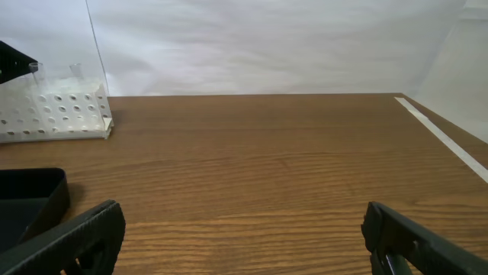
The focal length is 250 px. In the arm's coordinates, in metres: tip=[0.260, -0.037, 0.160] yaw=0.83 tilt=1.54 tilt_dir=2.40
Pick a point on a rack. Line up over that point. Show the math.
Rack: pixel (52, 114)
Going straight down, the gripper lands: below the picture
Error right in the picture ≈ -0.309 m
Error up in the picture ≈ 0.293 m
Picture right, in the arm's axes = (cos(yaw), sin(yaw)) = (cos(0.83), sin(0.83)) = (0.675, 0.738)
Picture up, in the arm's axes = (-sin(yaw), cos(yaw)) = (-0.738, 0.675)
Move = error right * picture right + error up * picture up = -0.309 * (0.675, 0.738) + 0.293 * (-0.738, 0.675) = (-0.425, -0.030) m
Goal = tip + move = (0.260, -0.037) + (-0.425, -0.030) = (-0.165, -0.067) m
Length of the move = sqrt((-0.425)^2 + (-0.030)^2) = 0.426 m
Lined up to begin with (within 0.02 m)? 0.426 >= 0.02, so no
